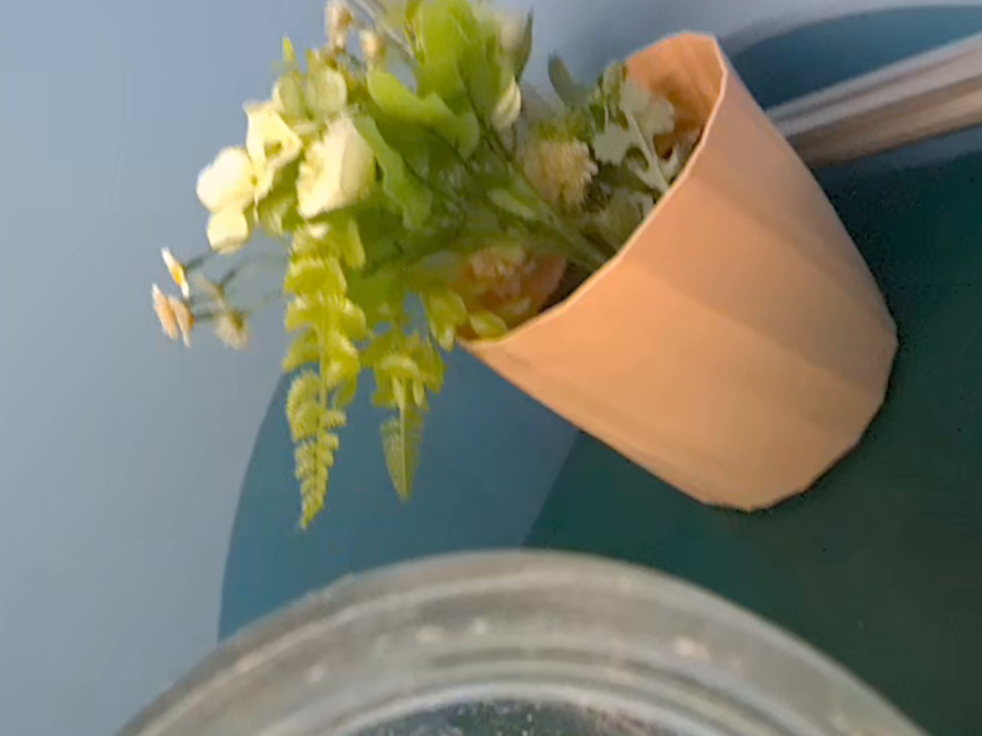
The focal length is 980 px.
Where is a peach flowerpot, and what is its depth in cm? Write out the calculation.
Pixel: (720, 344)
Edge pixels: (619, 451), (801, 160)
Size in pixels = √((801 - 619)² + (451 - 160)²) = 343 px
Real size ≈ 16.3 cm
Distance = focal length × real size / size in pixels = 980 × 16.3 / 343 = 46.6 cm
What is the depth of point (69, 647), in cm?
59.1
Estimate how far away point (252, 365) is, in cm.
65.3
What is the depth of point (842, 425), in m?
0.50
